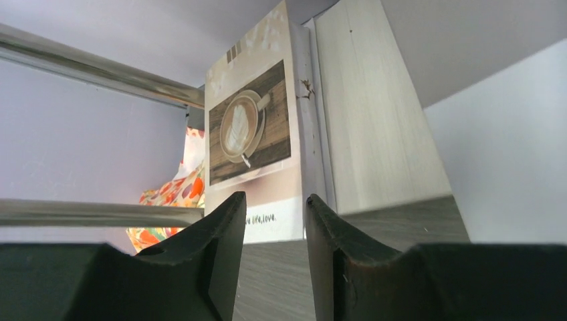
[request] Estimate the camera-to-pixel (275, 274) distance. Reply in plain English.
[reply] In camera coordinates, pixel (275, 274) has a depth of 38.0 centimetres.
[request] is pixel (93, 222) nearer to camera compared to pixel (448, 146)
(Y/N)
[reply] N
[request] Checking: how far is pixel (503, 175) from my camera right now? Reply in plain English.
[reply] Pixel (503, 175) sits 12.9 centimetres from the camera.
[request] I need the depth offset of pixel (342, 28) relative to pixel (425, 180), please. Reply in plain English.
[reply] The distance from the camera to pixel (342, 28) exceeds that to pixel (425, 180) by 7.5 centimetres.
